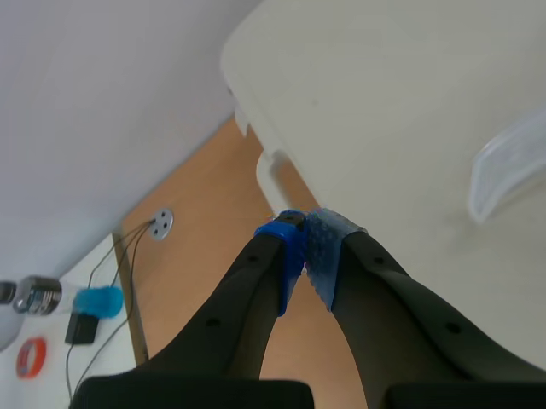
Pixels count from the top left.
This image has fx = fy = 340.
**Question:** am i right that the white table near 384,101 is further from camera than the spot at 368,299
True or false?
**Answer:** True.

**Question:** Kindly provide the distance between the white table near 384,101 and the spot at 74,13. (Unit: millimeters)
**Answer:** 470 mm.

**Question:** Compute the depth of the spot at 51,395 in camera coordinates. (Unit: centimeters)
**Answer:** 74.2 cm.

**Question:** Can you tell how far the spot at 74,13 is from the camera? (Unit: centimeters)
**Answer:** 48.3 cm.

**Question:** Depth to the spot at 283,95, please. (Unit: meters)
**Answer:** 0.368 m.

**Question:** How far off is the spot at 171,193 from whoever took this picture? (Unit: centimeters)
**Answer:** 76.4 cm.

